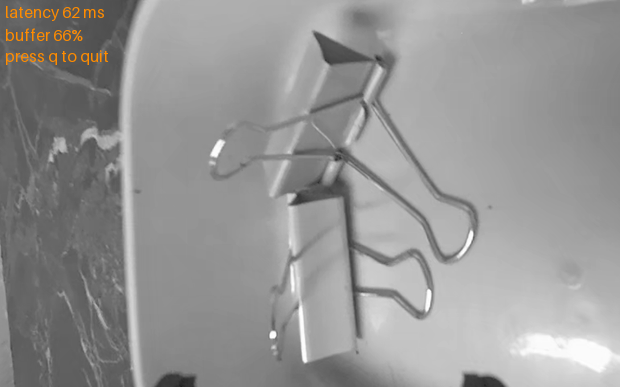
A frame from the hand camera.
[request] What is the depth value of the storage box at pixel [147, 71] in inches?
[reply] 6.7 in
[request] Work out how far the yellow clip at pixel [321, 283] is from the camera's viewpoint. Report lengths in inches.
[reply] 7.6 in
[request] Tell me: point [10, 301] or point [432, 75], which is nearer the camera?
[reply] Point [432, 75]
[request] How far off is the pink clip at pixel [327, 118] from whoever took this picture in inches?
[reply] 6.7 in
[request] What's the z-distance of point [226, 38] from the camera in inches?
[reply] 6.7 in
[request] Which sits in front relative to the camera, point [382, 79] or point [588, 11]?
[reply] Point [588, 11]
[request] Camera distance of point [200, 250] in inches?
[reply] 7.9 in
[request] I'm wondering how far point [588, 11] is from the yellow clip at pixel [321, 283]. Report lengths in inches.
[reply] 4.5 in
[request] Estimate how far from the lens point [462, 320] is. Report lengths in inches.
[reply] 6.6 in
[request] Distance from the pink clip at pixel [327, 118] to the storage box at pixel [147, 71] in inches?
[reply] 2.3 in
